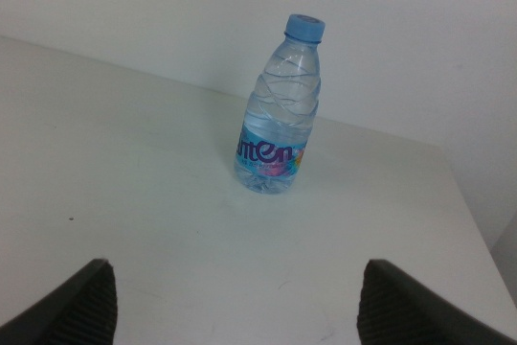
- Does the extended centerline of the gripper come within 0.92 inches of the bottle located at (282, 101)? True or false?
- False.
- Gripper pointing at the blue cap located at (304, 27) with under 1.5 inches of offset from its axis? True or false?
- False.
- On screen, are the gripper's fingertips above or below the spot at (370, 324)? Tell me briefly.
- In the image, the gripper's fingertips are above the spot at (370, 324).
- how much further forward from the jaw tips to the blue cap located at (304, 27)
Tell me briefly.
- Estimated 10.8 inches.
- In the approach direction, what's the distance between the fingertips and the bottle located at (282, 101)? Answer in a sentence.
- The bottle located at (282, 101) is 10.8 inches ahead.
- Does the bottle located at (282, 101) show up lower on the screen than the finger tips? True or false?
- False.
